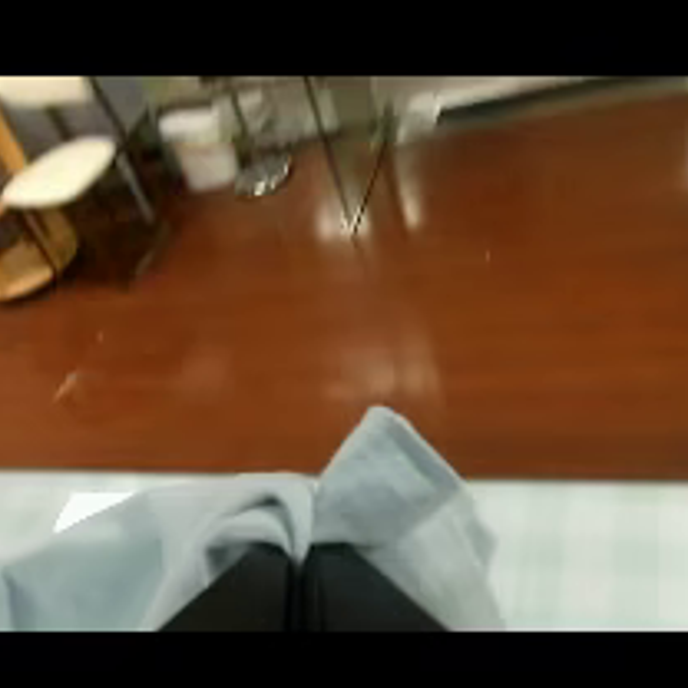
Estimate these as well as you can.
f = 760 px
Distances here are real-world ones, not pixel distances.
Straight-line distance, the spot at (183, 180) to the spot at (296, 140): 2ft.
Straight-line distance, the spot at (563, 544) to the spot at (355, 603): 2ft.
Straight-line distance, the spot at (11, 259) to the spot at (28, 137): 2ft.
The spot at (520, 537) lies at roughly 2ft from the camera.
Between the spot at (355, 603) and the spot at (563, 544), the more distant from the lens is the spot at (563, 544).
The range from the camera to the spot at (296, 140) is 11ft.
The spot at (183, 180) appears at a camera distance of 11ft.
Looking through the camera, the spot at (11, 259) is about 11ft away.
